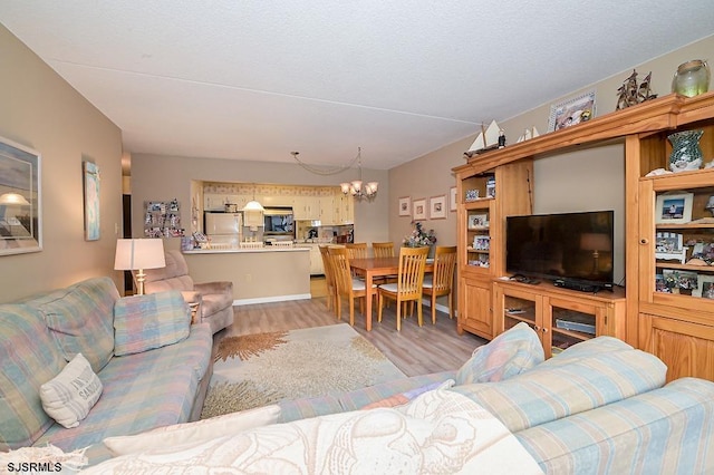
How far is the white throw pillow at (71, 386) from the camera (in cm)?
133.6
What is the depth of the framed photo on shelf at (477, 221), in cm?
348.0
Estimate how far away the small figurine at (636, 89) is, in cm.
207.8
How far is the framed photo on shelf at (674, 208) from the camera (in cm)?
190.7
